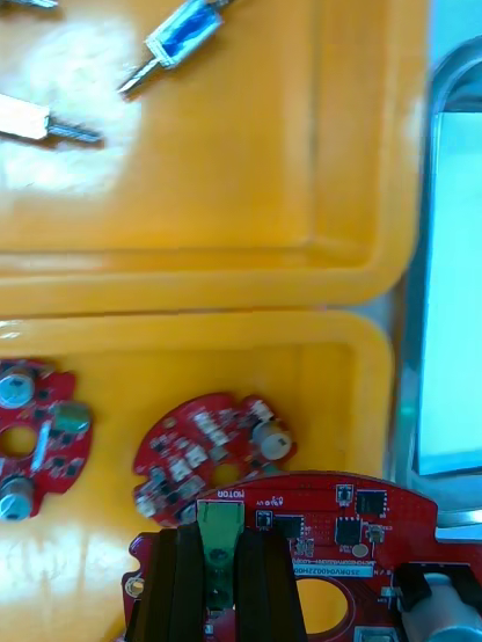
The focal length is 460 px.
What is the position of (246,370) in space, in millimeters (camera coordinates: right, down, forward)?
(3, 27, 251)

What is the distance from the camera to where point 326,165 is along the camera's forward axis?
23.1cm

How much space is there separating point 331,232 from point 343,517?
0.475ft

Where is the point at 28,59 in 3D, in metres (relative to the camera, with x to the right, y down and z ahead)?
(-0.097, -0.119, 0.203)

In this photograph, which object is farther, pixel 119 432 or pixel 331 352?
pixel 119 432

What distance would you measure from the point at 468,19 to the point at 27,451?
1.052 feet

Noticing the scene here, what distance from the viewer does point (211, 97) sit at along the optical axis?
222mm

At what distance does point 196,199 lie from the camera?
23.0 cm

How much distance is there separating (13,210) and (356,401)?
18.2 centimetres

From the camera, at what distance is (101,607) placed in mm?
266

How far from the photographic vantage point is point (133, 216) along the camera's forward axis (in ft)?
0.741

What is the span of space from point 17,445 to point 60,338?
3.98 inches

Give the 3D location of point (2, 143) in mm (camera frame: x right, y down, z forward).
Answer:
(-111, -83, 208)

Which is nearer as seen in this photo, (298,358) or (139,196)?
(139,196)

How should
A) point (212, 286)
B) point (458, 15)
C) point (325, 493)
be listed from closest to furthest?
1. point (325, 493)
2. point (212, 286)
3. point (458, 15)

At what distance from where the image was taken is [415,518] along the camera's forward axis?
0.113 m

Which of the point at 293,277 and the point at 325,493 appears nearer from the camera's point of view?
the point at 325,493

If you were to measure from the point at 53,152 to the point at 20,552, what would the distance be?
0.713 ft

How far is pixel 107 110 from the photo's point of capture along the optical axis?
0.214 m

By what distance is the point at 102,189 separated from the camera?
221 millimetres

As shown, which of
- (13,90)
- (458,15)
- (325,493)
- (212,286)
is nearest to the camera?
(325,493)

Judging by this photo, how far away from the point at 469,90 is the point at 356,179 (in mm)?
92

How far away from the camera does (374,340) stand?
19.2 cm
